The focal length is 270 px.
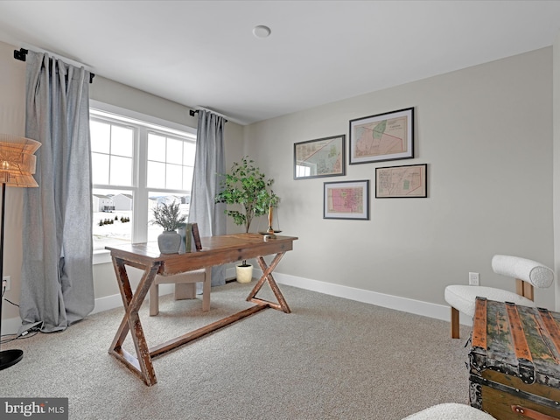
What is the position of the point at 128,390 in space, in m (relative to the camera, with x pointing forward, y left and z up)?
(1.61, 0.91, -1.08)

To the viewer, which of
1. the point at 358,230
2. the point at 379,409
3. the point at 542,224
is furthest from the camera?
the point at 358,230

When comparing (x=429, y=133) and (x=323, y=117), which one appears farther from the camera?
(x=323, y=117)

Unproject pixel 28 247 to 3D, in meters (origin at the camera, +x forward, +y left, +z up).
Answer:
(2.36, 2.20, -0.33)

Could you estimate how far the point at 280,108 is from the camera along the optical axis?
12.6 ft

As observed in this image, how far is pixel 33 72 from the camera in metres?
2.39

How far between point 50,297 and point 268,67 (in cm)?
295

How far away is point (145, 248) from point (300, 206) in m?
2.28

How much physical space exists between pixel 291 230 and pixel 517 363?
3027 millimetres

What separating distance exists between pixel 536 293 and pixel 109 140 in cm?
446

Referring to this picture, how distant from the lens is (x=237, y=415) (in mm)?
1434

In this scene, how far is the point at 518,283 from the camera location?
2.12 meters

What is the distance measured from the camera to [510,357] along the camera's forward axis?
1095mm

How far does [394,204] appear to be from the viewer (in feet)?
10.1

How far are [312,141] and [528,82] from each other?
2.21 meters

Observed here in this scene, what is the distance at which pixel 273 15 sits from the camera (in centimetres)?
197

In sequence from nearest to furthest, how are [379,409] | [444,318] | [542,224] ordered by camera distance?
[379,409], [542,224], [444,318]

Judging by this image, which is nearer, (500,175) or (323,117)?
(500,175)

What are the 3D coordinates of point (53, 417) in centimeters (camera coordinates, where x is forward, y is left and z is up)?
(141, 118, -109)

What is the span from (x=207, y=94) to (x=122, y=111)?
0.98m

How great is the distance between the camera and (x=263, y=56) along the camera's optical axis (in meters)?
2.50

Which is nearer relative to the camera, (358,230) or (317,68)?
(317,68)

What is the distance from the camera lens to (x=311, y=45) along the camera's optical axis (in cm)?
232
